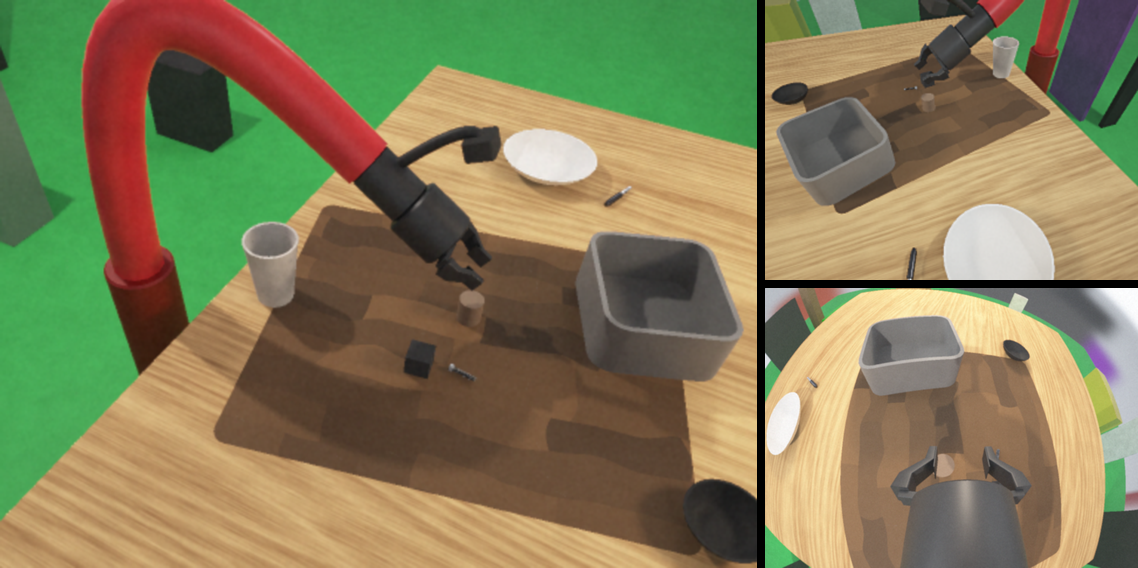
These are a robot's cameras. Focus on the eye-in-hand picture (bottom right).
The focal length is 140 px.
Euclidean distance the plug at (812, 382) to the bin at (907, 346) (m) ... 0.262
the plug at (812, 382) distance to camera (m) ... 0.225
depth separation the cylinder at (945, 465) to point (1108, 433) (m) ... 0.576
